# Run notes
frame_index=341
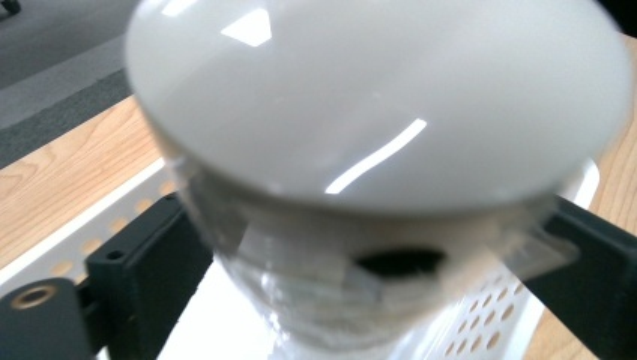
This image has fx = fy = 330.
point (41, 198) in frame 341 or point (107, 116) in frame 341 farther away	point (107, 116) in frame 341
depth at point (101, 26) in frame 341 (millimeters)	1331
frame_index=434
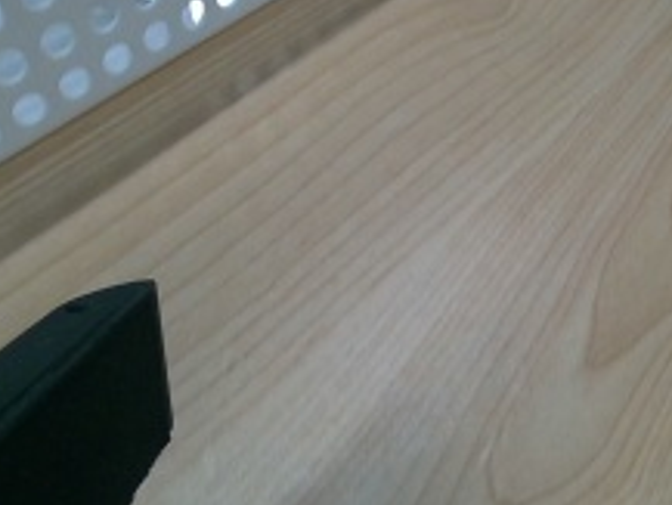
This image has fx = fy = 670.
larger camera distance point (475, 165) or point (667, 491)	point (475, 165)
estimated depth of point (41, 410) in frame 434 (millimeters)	68
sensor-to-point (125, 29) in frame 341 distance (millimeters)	1323
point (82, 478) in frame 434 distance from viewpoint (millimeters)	75
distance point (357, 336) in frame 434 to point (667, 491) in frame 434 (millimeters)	80
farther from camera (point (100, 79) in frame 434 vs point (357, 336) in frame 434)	point (100, 79) in frame 434
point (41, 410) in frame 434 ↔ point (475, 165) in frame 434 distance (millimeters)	153
